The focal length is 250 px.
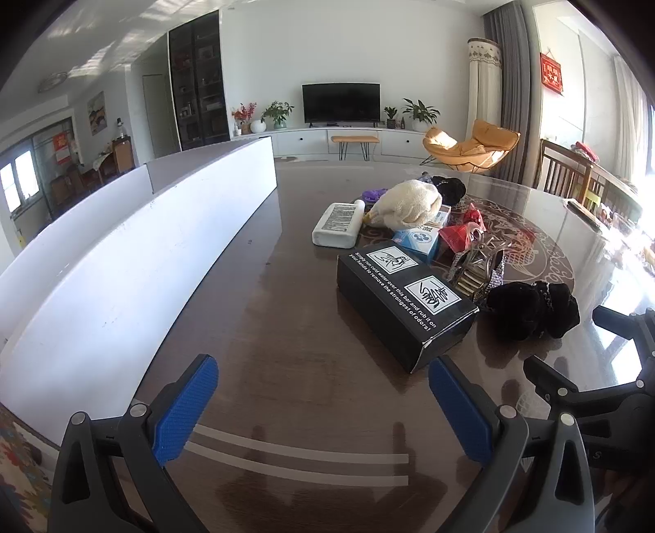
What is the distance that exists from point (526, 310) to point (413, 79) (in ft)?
10.287

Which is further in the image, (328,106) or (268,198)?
(328,106)

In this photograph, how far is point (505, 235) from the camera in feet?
0.962

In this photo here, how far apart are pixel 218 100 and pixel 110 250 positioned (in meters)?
3.387

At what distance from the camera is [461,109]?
2.096 metres

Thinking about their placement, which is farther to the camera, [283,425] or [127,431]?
[283,425]

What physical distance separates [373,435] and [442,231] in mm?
215

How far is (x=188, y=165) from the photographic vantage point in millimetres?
419

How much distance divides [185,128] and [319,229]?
3627 mm

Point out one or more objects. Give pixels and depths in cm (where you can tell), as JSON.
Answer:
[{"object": "black velvet bow", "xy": [532, 309], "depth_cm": 13.8}, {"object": "white bottle", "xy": [337, 224], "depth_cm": 28.0}, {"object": "black printed box", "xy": [405, 299], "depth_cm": 15.8}, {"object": "dark glass-topped table", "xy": [286, 348]}, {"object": "divider", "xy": [134, 253], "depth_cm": 14.3}]

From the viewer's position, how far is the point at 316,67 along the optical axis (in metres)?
2.111

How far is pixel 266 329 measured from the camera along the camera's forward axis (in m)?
0.190

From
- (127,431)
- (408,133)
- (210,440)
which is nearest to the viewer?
(127,431)

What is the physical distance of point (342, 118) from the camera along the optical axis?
2458mm

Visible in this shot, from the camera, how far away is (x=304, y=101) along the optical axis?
2372 mm

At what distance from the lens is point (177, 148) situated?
348.0 cm

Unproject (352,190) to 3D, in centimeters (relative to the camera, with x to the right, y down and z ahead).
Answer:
(5.6, -16.2, 41.4)

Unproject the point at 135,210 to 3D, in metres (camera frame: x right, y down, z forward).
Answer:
(-0.132, -0.053, 0.139)
